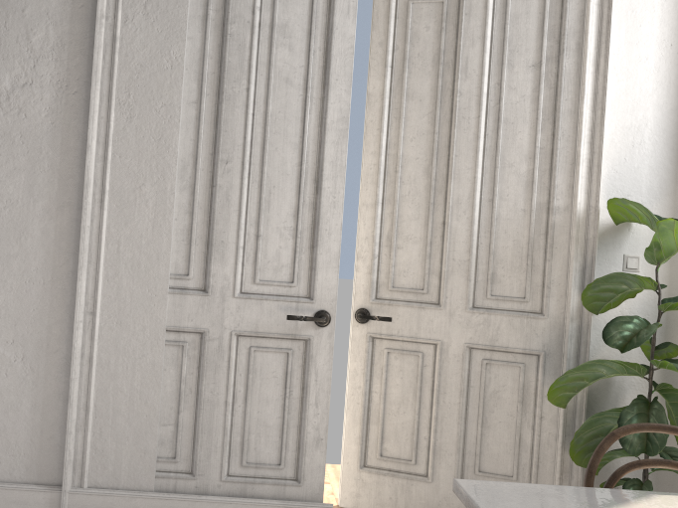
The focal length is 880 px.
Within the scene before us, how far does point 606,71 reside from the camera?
4176 mm

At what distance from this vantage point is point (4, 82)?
13.0 feet

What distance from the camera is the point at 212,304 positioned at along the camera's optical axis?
4.08 meters

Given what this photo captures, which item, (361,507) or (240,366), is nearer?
(240,366)

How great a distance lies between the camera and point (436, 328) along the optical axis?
4408mm

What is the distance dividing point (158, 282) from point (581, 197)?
6.60 ft

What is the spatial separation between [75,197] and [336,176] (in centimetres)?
122

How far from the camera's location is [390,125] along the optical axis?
4.52 meters

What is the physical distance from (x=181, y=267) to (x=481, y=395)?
1.58 meters

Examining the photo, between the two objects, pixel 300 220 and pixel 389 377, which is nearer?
pixel 300 220

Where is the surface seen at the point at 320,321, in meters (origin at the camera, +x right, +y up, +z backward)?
(-0.09, -0.31, -4.11)

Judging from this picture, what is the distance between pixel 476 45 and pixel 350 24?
67 centimetres

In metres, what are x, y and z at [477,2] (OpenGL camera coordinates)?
(0.68, 1.24, -4.38)

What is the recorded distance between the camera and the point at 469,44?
439 cm

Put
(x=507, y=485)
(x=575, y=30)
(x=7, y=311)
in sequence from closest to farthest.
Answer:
(x=507, y=485) < (x=7, y=311) < (x=575, y=30)

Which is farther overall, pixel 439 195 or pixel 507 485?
pixel 439 195

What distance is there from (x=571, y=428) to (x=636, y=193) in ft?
3.76

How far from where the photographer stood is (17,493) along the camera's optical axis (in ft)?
13.0

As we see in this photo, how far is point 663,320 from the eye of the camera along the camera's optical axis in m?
4.26

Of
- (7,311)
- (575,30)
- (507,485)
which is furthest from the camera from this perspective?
(575,30)

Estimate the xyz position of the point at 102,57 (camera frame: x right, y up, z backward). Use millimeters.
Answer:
(-1088, 908, -3986)

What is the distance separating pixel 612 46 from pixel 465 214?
3.40 feet

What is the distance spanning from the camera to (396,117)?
14.8 feet
